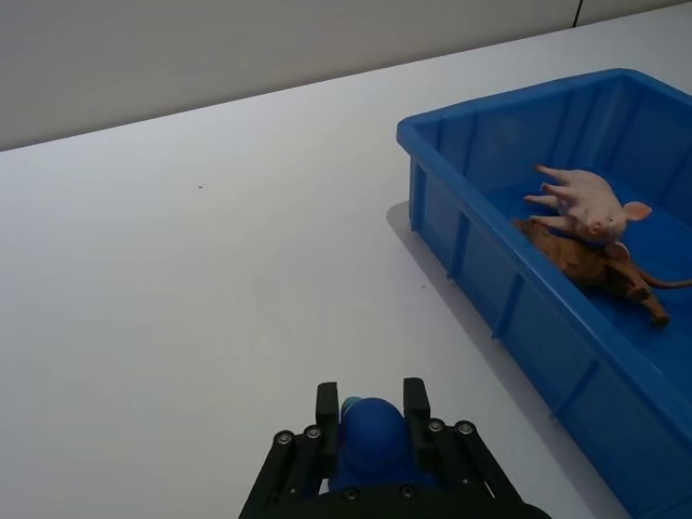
What depth would a depth sensor at the camera report for the small blue ball at <370, 430>? Reply in plain English.
I'd estimate 155 millimetres.
Tell me the depth offset from the spot at <494, 239> to the spot at <599, 238>. Reply in plain English.
by 35 millimetres
Measure the straight-line distance from the spot at <581, 289> to the small blue ball at <370, 430>. Reply in plain English.
Just about 154 millimetres.
how far past the spot at <158, 304> is the spot at <496, 60>, depth-wise
Reply in plain English.
It's 220 millimetres deeper.
Which is farther from the spot the photo was taken from, the spot at <104, 177> or the spot at <533, 324>? Reply in plain English.
I think the spot at <104, 177>.
